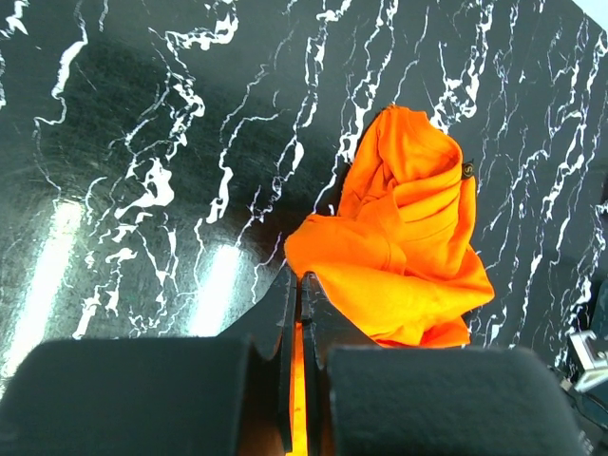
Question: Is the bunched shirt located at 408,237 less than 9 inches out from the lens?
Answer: No.

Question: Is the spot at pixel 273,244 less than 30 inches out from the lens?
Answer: Yes.

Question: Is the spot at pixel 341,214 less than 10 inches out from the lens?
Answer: No.

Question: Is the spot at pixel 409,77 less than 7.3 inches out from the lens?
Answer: No.

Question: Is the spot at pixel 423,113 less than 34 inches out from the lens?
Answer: Yes.

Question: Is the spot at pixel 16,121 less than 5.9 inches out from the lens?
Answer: No.

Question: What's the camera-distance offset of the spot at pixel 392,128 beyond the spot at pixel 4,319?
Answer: 3.6 inches.

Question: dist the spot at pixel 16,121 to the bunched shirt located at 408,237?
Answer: 12.5 inches.

